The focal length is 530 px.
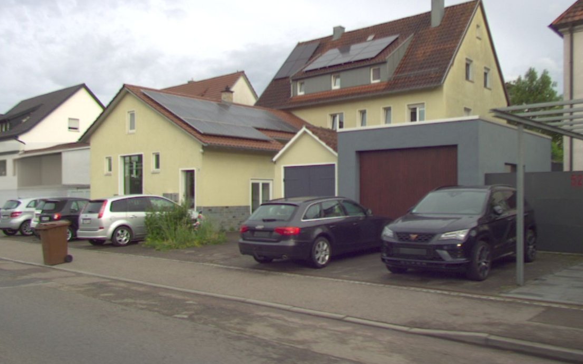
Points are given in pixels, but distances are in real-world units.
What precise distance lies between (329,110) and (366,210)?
1899 centimetres

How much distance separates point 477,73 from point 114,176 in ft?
65.6

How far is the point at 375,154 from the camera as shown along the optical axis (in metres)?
15.3

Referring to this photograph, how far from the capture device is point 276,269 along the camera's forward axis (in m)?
10.6

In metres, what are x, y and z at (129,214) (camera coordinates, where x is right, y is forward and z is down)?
(-5.01, 16.66, 0.96)

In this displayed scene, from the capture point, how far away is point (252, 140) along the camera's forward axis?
23.0m

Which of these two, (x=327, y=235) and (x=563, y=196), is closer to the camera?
(x=327, y=235)

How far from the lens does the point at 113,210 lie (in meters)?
16.4

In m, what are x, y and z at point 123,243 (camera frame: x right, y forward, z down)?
(-5.13, 16.37, 1.82)

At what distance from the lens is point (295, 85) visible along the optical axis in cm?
3268

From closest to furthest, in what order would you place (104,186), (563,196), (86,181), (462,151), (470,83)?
(563,196), (462,151), (104,186), (470,83), (86,181)

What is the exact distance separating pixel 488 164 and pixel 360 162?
3758 mm

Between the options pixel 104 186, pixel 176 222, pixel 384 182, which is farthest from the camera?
pixel 104 186

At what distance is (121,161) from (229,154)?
636cm

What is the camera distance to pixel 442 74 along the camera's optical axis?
2587cm

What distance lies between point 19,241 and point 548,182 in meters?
17.2

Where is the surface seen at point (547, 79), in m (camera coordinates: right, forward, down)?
(20.95, 42.44, -8.16)

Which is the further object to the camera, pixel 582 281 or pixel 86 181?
pixel 86 181

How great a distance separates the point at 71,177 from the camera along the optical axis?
1253 inches

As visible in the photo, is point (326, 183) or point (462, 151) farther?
point (326, 183)

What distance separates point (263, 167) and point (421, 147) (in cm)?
1066

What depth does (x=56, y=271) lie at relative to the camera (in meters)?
12.0

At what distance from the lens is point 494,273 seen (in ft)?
29.2
